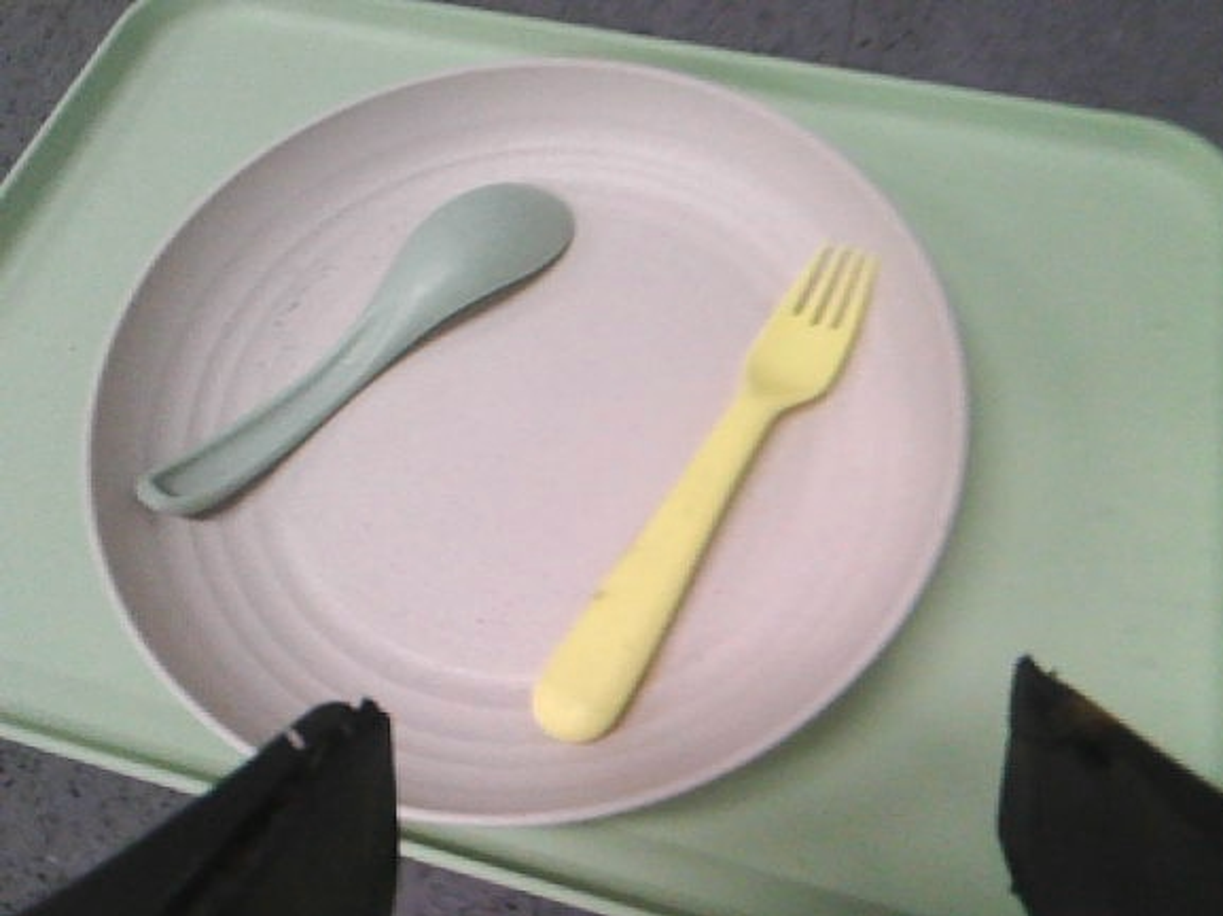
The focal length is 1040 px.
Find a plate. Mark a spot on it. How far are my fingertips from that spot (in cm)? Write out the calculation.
Where the fingertips would meet: pixel (698, 770), depth: about 11.7 cm
Plate: pixel (412, 562), depth: about 27.9 cm
Forward = object depth - fingertip depth = 27.9 - 11.7 = 16.2 cm
Right of the fingertips: about -7.2 cm
Down from the fingertips: about -1.1 cm
Straight-line distance = sqrt(forward^2 + right^2 + down^2) = sqrt(16.2^2 + (-7.2)^2 + (-1.1)^2) = 17.8 cm
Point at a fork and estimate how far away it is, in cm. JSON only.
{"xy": [600, 662], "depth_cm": 25.4}
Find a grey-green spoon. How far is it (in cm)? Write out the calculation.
Position in the image: (497, 234)
Edges: (137, 497), (549, 195)
Span in pixels = sqrt((549 - 137)^2 + (497 - 195)^2) = 511 px
True span: about 14.4 cm
Distance = focal length * true span / span in pixels = 1040 * 14.4 / 511 = 29.3 cm
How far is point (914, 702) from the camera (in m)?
0.26
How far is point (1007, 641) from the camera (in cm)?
26.5
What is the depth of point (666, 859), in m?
0.24
